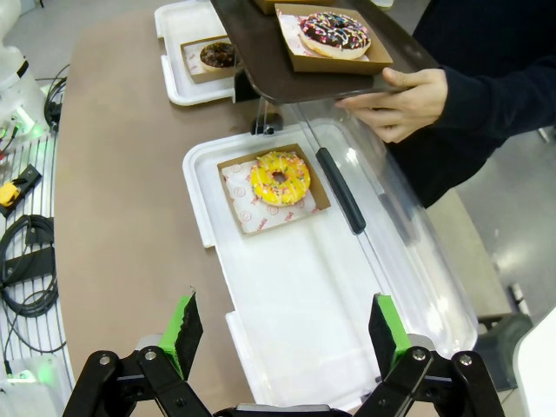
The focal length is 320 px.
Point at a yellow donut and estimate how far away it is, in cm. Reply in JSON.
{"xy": [274, 191], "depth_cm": 48.0}
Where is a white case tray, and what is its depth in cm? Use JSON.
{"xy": [189, 21], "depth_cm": 71.2}
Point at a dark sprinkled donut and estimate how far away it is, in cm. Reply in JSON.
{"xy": [219, 54], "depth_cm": 62.0}
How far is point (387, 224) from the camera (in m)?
0.30
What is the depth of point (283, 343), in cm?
40.6
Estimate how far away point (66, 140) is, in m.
0.53
